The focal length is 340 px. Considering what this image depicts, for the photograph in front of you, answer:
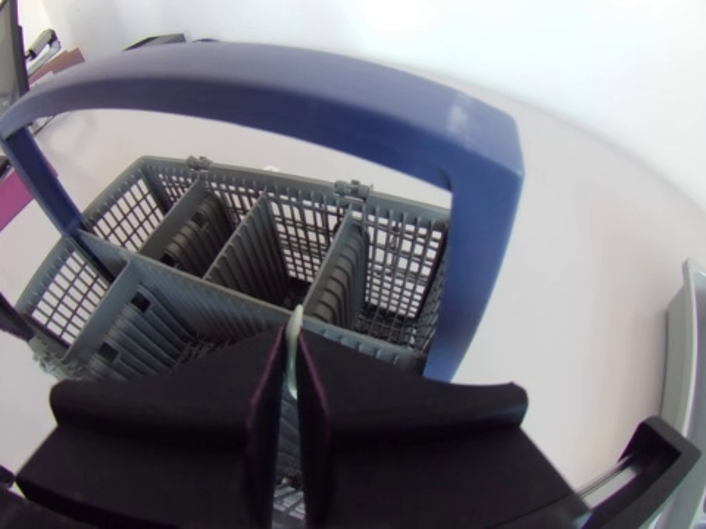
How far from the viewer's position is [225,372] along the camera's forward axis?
0.06 m

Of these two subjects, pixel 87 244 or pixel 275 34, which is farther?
pixel 275 34

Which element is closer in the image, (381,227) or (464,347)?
(464,347)

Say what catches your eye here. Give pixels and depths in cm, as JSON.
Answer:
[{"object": "blue handle", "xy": [277, 96], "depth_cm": 4.6}]

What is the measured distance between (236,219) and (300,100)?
0.610 feet

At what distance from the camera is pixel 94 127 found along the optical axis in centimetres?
49.5

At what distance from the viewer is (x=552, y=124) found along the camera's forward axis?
433 millimetres

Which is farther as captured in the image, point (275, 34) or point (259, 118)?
point (275, 34)

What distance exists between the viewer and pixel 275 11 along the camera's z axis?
57.6cm

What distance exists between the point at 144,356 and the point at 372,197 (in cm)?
16.7

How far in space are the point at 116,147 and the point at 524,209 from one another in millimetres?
595

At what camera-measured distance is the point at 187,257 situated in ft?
0.62

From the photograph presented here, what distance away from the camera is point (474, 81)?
50.3 centimetres

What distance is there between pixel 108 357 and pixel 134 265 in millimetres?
59

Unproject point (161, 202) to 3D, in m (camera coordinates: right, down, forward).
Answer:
(-0.145, -0.047, 0.221)

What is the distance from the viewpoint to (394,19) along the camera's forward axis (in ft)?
1.60

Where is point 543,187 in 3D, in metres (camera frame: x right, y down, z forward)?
(0.230, -0.086, 0.344)

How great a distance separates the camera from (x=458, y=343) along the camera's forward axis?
0.09 meters
